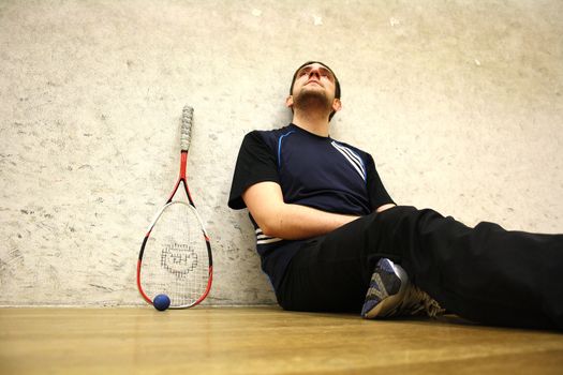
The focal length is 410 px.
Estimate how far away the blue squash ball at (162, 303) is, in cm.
141.3
